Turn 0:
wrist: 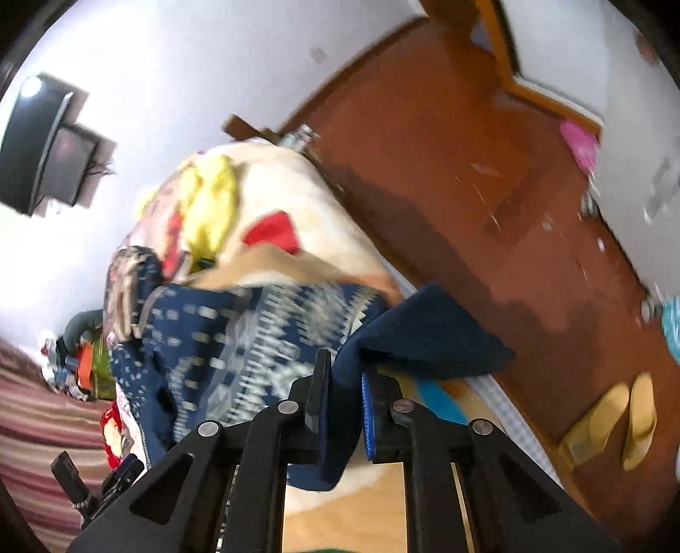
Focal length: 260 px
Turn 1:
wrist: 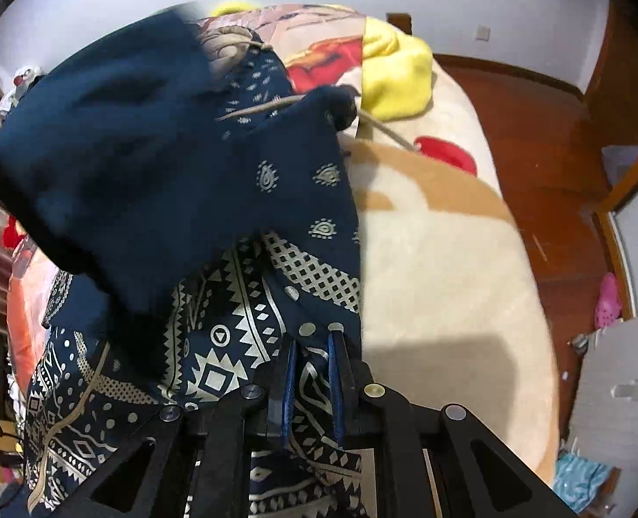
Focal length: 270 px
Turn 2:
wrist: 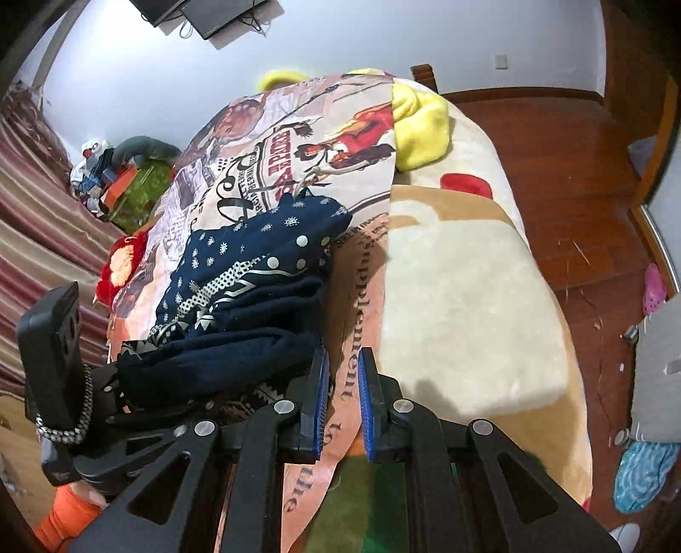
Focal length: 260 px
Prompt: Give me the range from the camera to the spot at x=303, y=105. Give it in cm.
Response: Along the camera's viewing axis, the spot at x=303, y=105 is 50.6 centimeters out.

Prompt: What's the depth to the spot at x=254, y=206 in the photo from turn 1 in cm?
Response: The spot at x=254, y=206 in the photo from turn 1 sits 11.5 centimeters from the camera.

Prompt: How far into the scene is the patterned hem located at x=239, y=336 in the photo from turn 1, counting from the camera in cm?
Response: Along the camera's viewing axis, the patterned hem located at x=239, y=336 in the photo from turn 1 is 11.7 centimeters out.

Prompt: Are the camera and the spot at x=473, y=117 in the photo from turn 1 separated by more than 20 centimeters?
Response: yep

